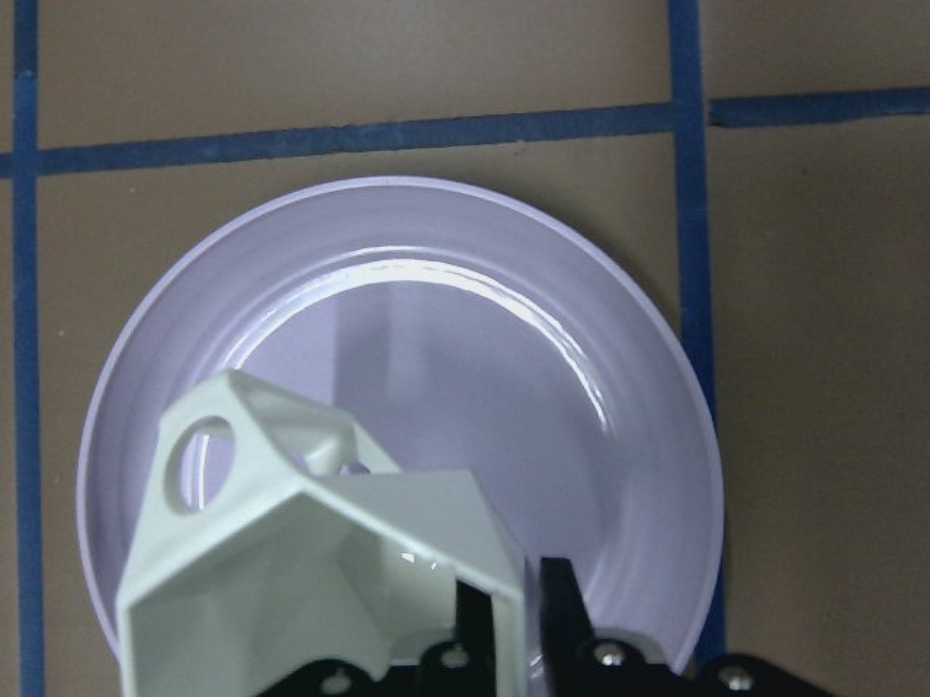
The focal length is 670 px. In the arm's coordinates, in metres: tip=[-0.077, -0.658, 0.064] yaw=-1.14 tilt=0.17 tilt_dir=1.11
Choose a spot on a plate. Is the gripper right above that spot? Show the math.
Plate: at (433, 308)
Going straight down, the gripper lands at: (520, 592)
Offset right in the image ≈ -0.030 m
Offset up in the image ≈ 0.074 m
Image right, in the arm's axes = (cos(yaw), sin(yaw)) = (cos(-1.14), sin(-1.14)) = (0.418, -0.909)
Image up, in the arm's axes = (-sin(yaw), cos(yaw)) = (0.909, 0.418)
Move = offset right × image right + offset up × image up = -0.030 × (0.418, -0.909) + 0.074 × (0.909, 0.418) = (0.055, 0.058) m
Goal = tip + move = (-0.077, -0.658) + (0.055, 0.058) = (-0.022, -0.600) m
Distance to move = √(0.055² + 0.058²) = 0.080 m
Lined up (within 0.02 m)? 0.080 ≥ 0.02, so no
